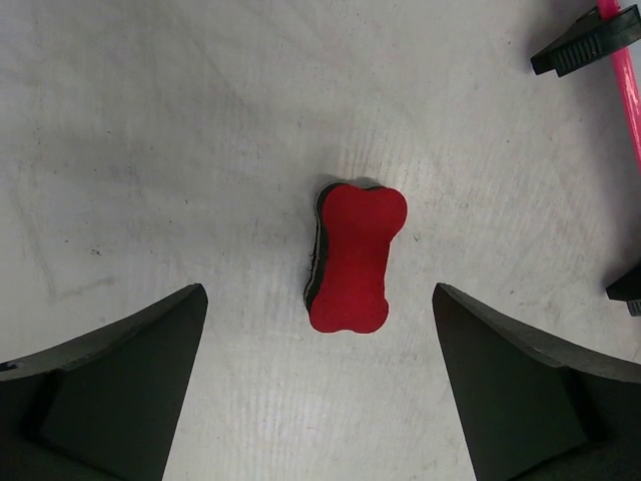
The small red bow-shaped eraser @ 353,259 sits 17.5 centimetres from the camera.
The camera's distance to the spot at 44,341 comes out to 17.9 centimetres.
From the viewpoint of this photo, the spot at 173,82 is 15.7 centimetres away.
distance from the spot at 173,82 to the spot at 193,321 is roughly 9.5 centimetres
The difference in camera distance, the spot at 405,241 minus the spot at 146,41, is 4.7 centimetres.
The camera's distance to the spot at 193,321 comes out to 13.7 centimetres.
